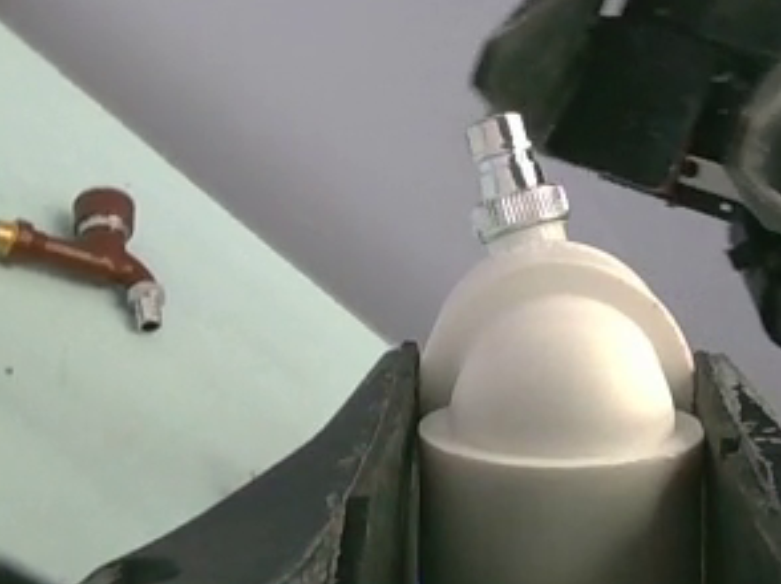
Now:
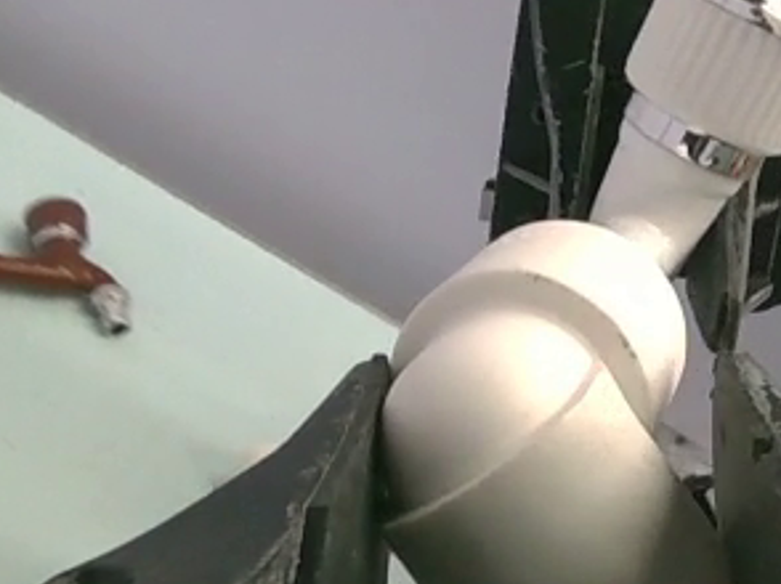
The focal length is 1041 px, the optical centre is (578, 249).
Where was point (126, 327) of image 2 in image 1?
[157, 325]
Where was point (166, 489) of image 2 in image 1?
[176, 494]
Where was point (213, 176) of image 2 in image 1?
[258, 191]
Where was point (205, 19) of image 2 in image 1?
[277, 38]
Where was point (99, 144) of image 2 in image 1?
[151, 143]
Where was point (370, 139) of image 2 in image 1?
[419, 177]
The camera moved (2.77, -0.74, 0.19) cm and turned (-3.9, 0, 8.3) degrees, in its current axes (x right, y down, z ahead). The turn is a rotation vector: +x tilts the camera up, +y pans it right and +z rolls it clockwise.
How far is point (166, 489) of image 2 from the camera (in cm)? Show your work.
Same point in image 1: (176, 494)
Lens distortion: small
Without the rotation = (176, 494) rotated by (3.9, 0, -8.3) degrees = (216, 475)
Disparity in x = 216 - 166 = 50 px
Pixels from centre = 216 - 578 = -362 px
Depth = (focal length × move right - pixels from centre × move ahead) / disparity = (1041 × 2.77 - (-362) × 0.19) / 50 = (2883.57 - (-68.78)) / 50 = 2952.35 / 50 = 59.0 cm
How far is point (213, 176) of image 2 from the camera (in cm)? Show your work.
Same point in image 1: (258, 191)
Lens distortion: small
Without the rotation = (258, 191) rotated by (3.9, 0, -8.3) degrees = (246, 167)
Disparity in x = 246 - 213 = 33 px
Pixels from centre = 246 - 578 = -332 px
Depth = (focal length × move right - pixels from centre × move ahead) / disparity = (1041 × 2.77 - (-332) × 0.19) / 33 = (2883.57 - (-63.08)) / 33 = 2946.65 / 33 = 89.3 cm
